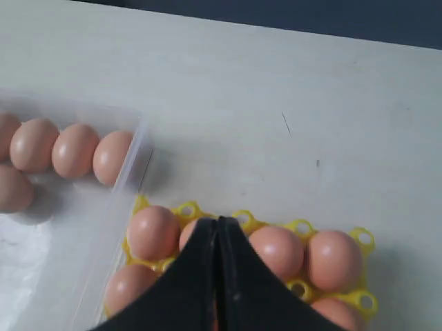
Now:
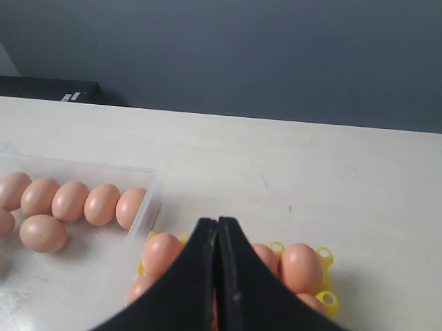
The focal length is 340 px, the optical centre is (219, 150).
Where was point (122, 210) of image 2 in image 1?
[101, 162]
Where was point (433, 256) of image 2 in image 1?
out of view
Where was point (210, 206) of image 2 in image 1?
[214, 155]
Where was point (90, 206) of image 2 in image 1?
[60, 154]
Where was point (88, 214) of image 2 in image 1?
[56, 164]
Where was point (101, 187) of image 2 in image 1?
[73, 131]
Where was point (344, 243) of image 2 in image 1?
[383, 212]
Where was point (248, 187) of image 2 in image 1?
[264, 131]
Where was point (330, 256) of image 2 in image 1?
[371, 240]
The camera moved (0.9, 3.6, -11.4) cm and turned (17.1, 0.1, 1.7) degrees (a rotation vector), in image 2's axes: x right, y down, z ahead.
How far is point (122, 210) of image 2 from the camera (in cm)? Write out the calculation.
Same point in image 1: (101, 162)
Lens distortion: small
Without the rotation = (101, 162) rotated by (-17.1, -0.1, -1.7) degrees = (95, 272)
Shift in y = 272 − 210 = 62 px
Pixels from centre = 272 − 150 = 122 px
Depth = (focal length × move down − pixels from centre × move ahead) ÷ shift = (340 × 3.6 − 122 × (-11.4)) ÷ 62 = (1224 − (-1390.8)) ÷ 62 = 2614.8 ÷ 62 = 42.2 cm
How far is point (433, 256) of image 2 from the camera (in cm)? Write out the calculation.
Same point in image 1: out of view, so can't triangulate
Depth by eye ≈ 38.8 cm
